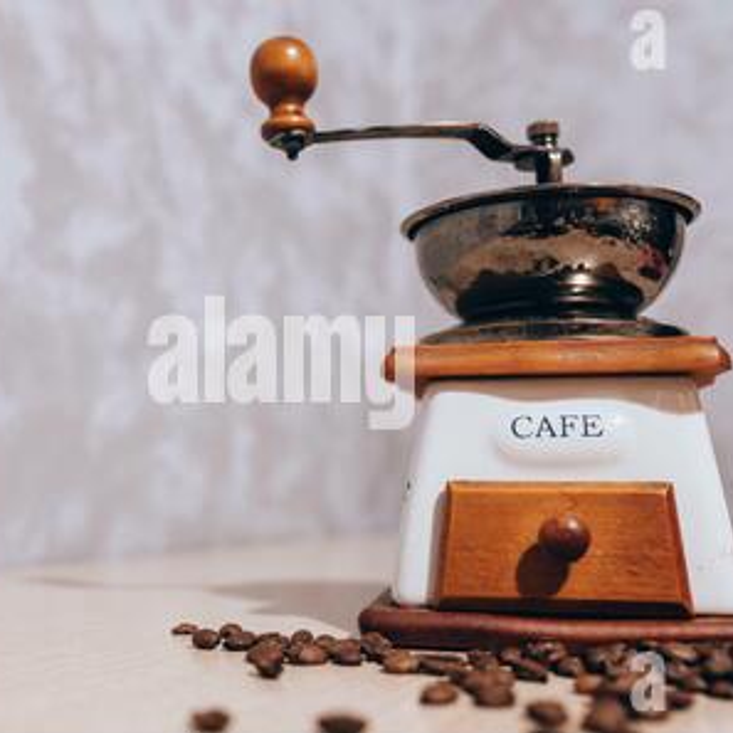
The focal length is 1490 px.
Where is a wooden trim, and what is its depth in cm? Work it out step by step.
Position in the image: (563, 359)
Edges: (386, 364), (729, 356)
Span in pixels = sqrt((729 - 386)**2 + (364 - 356)**2) = 343 px
True span ~ 11.4 cm
Depth = focal length * true span / span in pixels = 1490 * 11.4 / 343 = 49.5 cm
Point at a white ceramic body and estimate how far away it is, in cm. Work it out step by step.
Position in the image: (578, 455)
Edges: (415, 445), (719, 480)
Span in pixels = sqrt((719 - 415)**2 + (480 - 445)**2) = 306 px
True span ~ 10.1 cm
Depth = focal length * true span / span in pixels = 1490 * 10.1 / 306 = 49.2 cm
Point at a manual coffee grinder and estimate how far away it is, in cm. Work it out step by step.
Position in the image: (546, 408)
Edges: (289, 38), (625, 640)
Span in pixels = sqrt((625 - 289)**2 + (640 - 38)**2) = 689 px
True span ~ 23.0 cm
Depth = focal length * true span / span in pixels = 1490 * 23.0 / 689 = 49.7 cm
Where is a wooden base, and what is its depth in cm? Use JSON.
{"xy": [546, 625], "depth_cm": 47.7}
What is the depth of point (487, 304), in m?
0.522
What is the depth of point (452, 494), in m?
0.498
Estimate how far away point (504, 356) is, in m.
0.498
